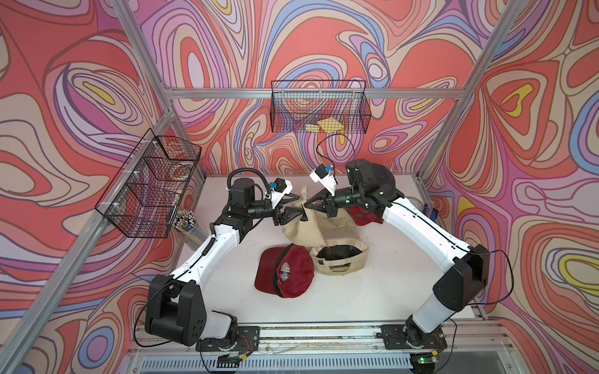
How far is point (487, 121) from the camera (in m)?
0.82
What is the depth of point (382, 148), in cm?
114.2
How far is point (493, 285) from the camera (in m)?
0.81
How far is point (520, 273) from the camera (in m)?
0.70
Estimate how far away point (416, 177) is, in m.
1.25
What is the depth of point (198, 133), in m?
1.07
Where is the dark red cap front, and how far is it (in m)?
(288, 271), 0.890 m
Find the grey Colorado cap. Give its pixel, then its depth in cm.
(372, 174), 60.7 cm
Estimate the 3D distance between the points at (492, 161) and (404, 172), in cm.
48.5
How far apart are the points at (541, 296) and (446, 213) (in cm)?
46.3
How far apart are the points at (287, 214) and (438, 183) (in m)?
0.86
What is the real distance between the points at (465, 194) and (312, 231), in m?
0.68
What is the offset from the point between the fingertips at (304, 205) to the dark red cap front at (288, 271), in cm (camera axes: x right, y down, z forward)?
-6.2, 26.4, 17.1
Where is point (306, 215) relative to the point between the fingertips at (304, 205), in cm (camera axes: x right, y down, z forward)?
0.5, 3.3, 0.7
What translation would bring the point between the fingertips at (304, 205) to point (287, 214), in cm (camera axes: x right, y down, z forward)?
-5.2, 2.5, -4.5
